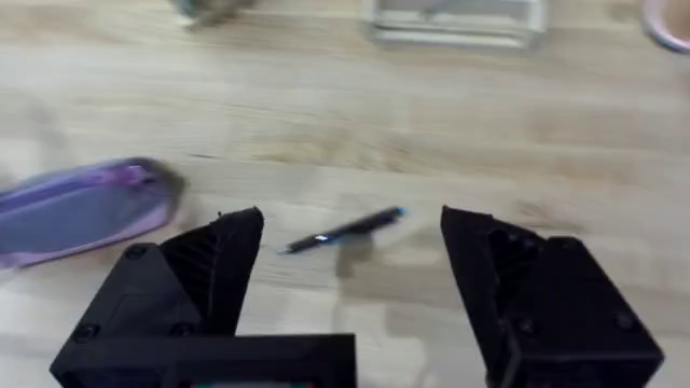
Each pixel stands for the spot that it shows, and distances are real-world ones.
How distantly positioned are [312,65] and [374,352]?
32.8 cm

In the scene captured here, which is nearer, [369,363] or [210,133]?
[369,363]

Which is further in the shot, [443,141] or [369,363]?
[443,141]

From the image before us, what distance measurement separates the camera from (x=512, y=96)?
0.437 meters

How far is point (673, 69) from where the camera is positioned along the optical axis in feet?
1.398

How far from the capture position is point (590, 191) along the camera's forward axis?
1.352ft

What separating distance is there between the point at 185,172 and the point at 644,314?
50.5 centimetres

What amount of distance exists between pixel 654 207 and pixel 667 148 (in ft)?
0.216

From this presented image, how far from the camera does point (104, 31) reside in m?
0.498

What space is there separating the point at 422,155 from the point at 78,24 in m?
0.465

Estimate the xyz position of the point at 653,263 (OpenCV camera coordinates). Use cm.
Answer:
(30.5, 7.6, 39.4)

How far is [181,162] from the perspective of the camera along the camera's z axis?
18.14 inches

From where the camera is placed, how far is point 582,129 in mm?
424

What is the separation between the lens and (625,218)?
1.326 ft

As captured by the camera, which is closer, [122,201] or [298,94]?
[122,201]

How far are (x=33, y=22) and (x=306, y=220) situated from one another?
1.461ft

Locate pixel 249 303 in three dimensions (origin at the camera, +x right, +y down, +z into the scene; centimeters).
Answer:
(-10.9, 12.5, 42.8)

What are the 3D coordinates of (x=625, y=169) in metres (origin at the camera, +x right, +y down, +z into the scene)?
(0.289, -0.019, 0.412)

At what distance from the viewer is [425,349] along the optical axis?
1.318ft

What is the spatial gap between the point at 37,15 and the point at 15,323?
0.385m

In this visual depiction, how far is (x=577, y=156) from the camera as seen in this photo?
419 mm
